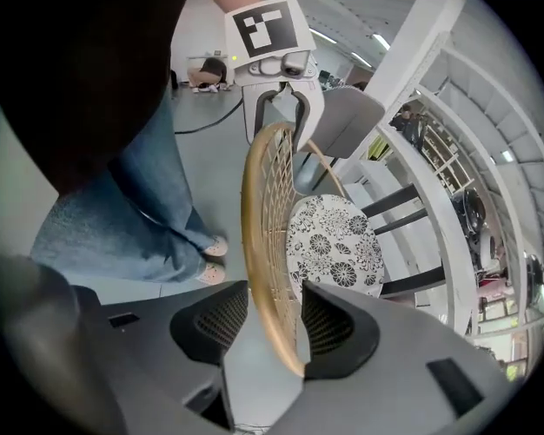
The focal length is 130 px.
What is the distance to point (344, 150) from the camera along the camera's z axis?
0.65 meters

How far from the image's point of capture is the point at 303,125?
6.56 inches

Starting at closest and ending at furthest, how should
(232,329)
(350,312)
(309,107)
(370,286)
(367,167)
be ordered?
(350,312)
(232,329)
(309,107)
(370,286)
(367,167)

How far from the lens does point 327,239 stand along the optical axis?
42.7cm

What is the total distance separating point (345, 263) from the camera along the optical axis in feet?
1.28

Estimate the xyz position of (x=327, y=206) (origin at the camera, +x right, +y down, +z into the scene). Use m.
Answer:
(0.199, -0.041, 0.451)

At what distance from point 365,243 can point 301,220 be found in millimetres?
281

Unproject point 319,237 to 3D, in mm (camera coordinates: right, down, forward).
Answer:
(158, 67, 420)

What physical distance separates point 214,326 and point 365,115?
0.78 meters

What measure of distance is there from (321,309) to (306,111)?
0.23 meters

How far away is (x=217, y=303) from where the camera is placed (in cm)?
6.9

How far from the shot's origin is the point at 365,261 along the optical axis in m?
0.40

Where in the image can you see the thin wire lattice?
[276, 211]

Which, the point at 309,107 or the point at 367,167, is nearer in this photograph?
the point at 309,107

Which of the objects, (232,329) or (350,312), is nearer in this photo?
(350,312)

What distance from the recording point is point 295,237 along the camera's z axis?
0.38 metres

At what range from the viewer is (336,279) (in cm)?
34.8

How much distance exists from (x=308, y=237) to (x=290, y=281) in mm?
151
